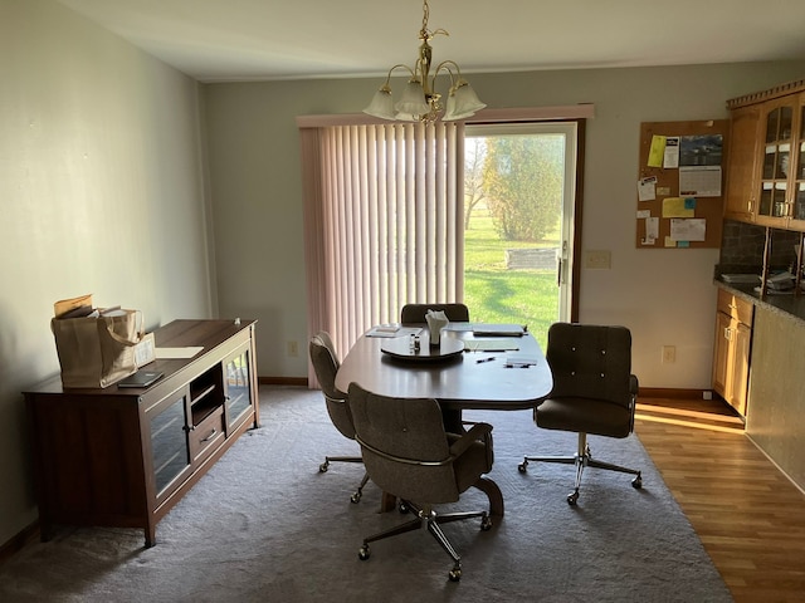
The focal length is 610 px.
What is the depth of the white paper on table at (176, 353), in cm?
319.1
